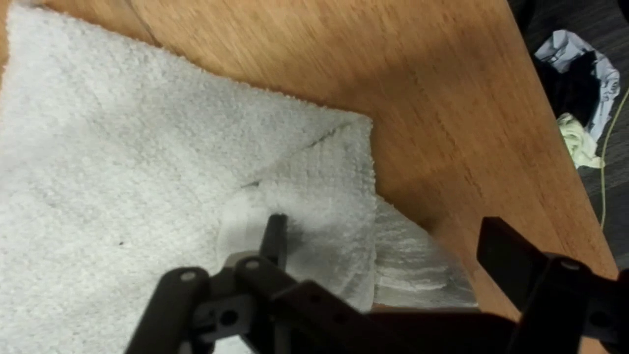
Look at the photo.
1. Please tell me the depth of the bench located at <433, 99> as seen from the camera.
0.174 m
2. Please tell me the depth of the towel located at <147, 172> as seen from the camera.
0.165 m
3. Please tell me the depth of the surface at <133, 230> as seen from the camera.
0.175 m
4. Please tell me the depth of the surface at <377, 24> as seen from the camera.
0.164 m
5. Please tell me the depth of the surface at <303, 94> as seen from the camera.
0.173 m
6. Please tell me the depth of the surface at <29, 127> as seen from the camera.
0.149 m
